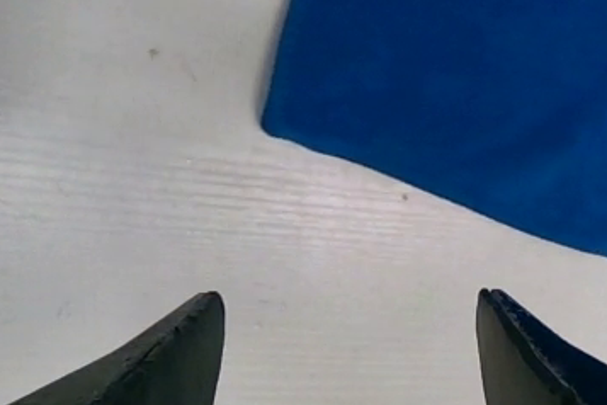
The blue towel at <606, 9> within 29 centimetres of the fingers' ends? yes
